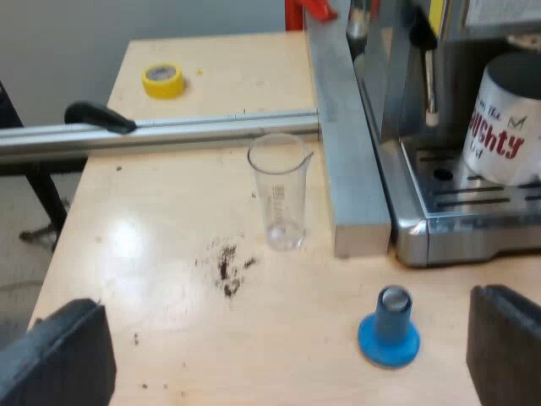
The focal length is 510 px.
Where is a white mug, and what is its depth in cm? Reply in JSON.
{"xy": [507, 118], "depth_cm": 43.0}
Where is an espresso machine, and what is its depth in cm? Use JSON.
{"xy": [406, 182], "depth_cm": 49.3}
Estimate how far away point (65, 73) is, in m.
1.079
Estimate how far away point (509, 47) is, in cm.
46.1
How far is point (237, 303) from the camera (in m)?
0.470
